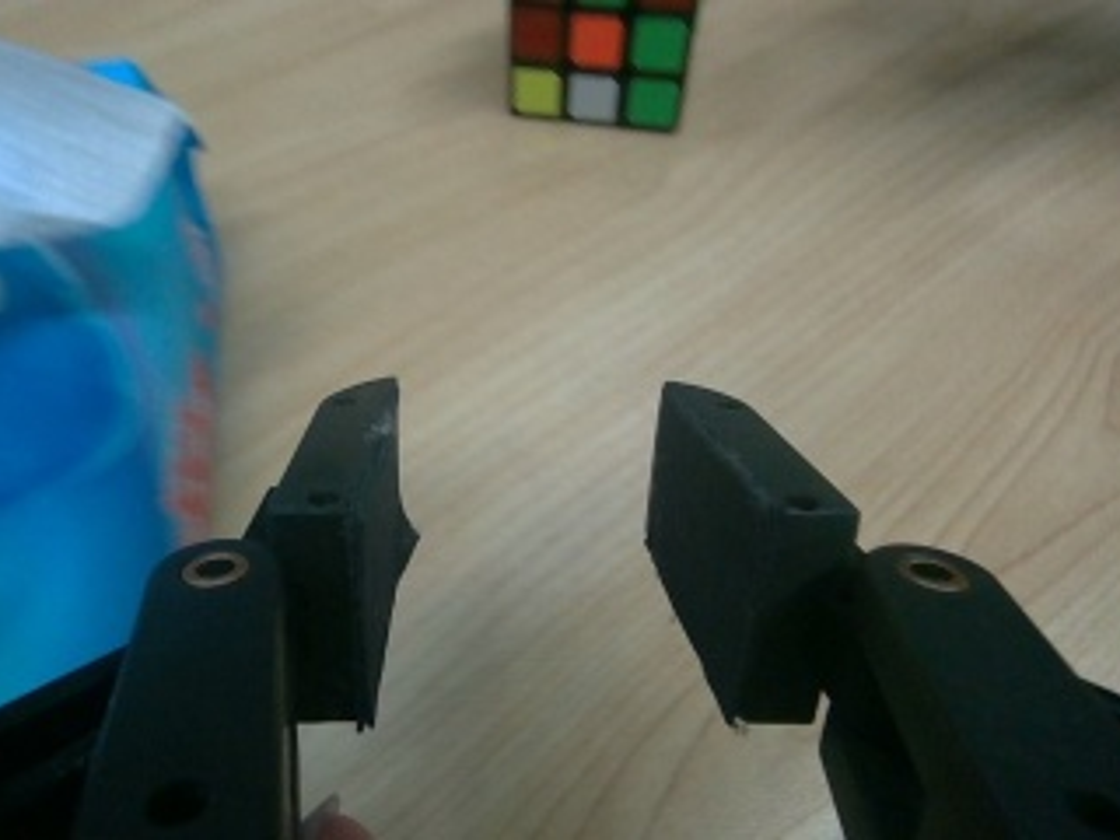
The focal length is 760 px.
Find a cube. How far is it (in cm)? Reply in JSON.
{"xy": [600, 50], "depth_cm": 22.8}
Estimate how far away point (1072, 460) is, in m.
0.165
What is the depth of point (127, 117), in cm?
15.2
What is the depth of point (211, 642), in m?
0.061
